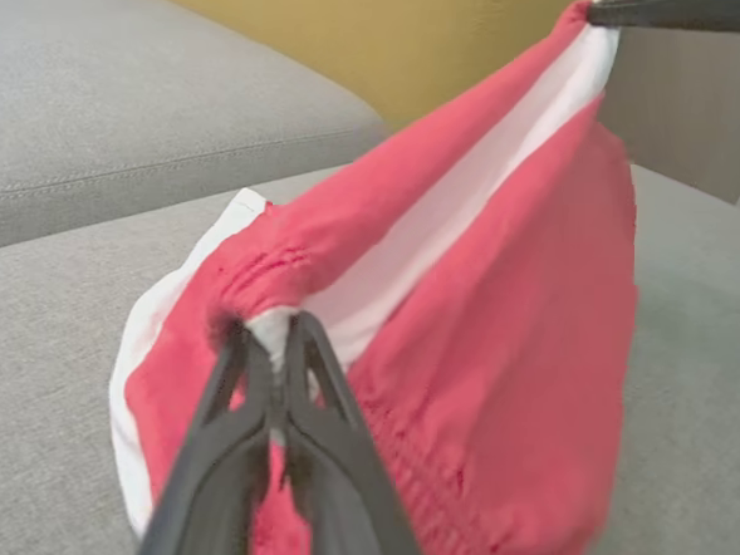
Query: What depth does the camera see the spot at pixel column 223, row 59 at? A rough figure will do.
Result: 72 centimeters.
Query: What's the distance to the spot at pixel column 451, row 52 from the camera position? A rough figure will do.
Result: 74 centimeters.
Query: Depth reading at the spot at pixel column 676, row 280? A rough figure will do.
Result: 42 centimeters.
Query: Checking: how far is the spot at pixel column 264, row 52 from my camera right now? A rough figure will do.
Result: 82 centimeters.
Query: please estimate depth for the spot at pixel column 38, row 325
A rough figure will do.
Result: 26 centimeters.
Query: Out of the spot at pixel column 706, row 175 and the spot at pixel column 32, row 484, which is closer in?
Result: The spot at pixel column 32, row 484.
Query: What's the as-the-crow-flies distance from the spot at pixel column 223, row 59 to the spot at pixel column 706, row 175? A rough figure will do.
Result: 66 centimeters.
